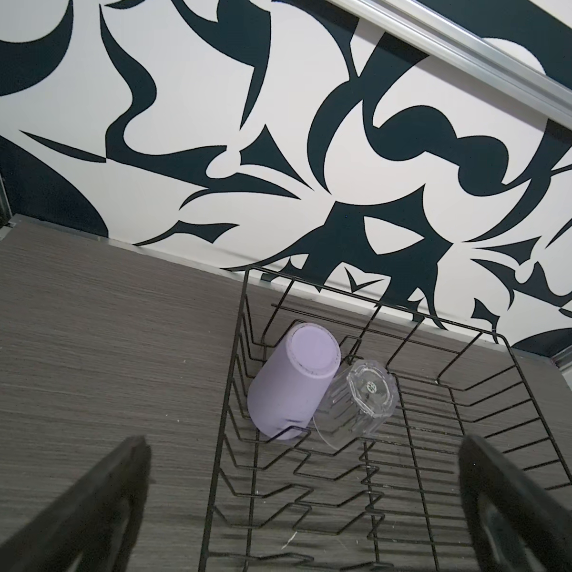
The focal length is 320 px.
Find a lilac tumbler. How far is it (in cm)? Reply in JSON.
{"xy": [290, 384], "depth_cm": 31.7}
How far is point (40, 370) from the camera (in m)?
0.362
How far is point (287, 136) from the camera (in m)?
0.435
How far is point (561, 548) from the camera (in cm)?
5.8
